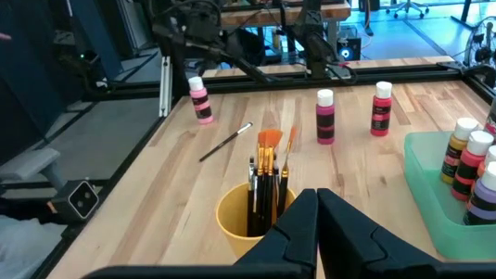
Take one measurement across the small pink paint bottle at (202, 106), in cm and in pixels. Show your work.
Physical size ~ 10.1 cm
Opposite edges: (194, 77), (207, 123)
Size in pixels = sqrt((207 - 194)**2 + (123 - 77)**2) = 48 px
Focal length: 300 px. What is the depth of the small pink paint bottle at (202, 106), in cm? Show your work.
Distance = focal length * physical size / size in pixels = 300 * 10.1 / 48 = 63.1 cm
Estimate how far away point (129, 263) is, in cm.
37.4
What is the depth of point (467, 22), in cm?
392.1
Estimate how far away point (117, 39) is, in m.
3.501
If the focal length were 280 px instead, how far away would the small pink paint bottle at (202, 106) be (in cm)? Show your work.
Distance = focal length * physical size / size in pixels = 280 * 10.1 / 48 = 58.9 cm
